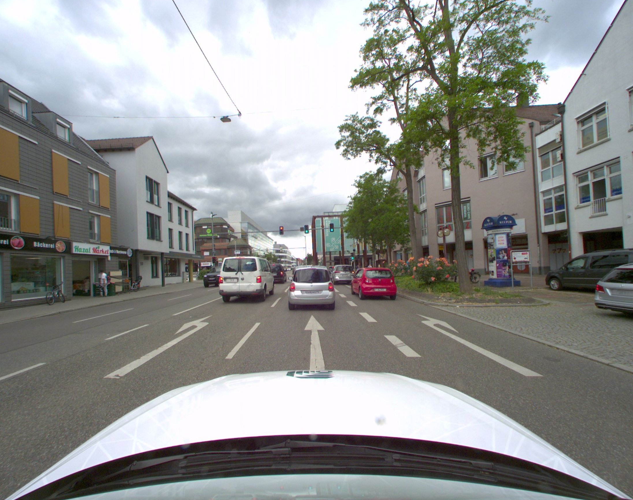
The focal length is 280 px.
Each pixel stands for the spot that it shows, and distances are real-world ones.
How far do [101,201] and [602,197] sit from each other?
3317cm

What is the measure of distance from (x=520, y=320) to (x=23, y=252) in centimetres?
2038

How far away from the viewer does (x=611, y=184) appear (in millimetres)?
17290

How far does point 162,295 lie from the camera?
60.9 feet

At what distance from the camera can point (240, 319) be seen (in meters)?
8.08

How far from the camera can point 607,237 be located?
22837 millimetres

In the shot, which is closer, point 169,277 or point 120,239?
point 120,239

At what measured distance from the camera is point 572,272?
13.4 meters

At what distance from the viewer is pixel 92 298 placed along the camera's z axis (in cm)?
1646

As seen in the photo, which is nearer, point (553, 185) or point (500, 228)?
point (500, 228)

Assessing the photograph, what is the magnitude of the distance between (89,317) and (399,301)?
1176cm

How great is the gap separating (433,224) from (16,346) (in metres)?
30.4

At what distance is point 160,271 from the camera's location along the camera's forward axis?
100 feet

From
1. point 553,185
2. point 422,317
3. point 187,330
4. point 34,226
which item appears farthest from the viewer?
point 553,185

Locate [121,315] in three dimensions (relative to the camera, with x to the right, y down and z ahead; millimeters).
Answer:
(-6809, 2252, 9408)

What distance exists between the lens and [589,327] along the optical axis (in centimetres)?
673

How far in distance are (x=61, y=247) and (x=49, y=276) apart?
2.03 metres

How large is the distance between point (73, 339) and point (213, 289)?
1531cm

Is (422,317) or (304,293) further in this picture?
(304,293)

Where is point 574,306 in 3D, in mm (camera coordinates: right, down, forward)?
(8431, 1872, 9496)

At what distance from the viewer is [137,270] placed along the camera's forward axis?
2255 cm

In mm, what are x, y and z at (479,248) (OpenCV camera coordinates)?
(14789, -24, 26279)

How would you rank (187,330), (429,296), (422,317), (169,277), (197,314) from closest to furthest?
(187,330) → (422,317) → (197,314) → (429,296) → (169,277)
